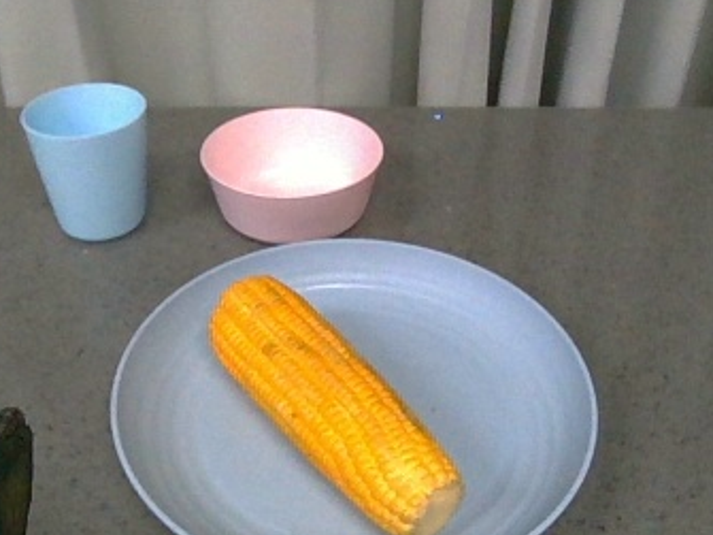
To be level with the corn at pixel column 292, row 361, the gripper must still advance 22.9 cm.
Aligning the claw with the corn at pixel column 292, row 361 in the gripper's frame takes 1.6 cm to the left and 17.1 cm down.
